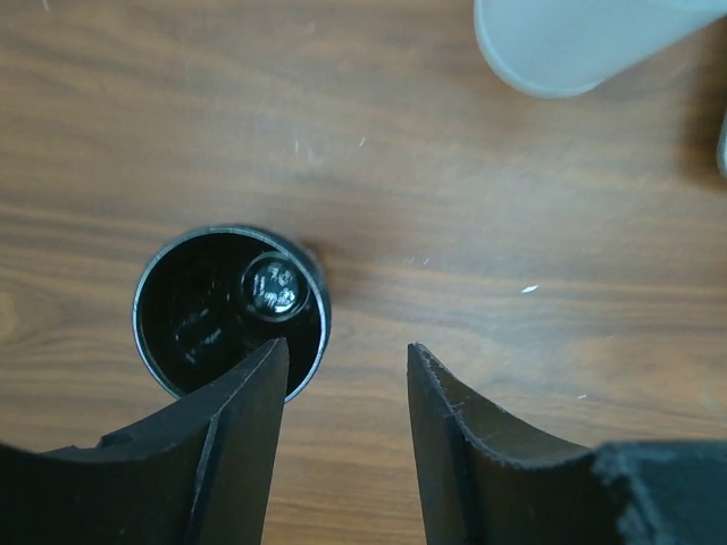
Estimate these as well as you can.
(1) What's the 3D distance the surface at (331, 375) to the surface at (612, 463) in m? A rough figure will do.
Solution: 0.29 metres
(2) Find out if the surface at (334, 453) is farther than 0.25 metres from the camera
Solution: yes
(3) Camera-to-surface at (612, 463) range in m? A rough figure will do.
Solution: 0.03 metres
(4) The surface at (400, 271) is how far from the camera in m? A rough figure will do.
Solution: 0.30 metres
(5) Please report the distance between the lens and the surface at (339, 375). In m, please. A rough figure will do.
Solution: 0.32 metres
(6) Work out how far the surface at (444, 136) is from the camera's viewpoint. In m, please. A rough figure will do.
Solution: 0.29 metres
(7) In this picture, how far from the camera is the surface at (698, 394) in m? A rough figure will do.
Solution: 0.31 metres
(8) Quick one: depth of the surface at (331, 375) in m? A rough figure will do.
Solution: 0.32 metres
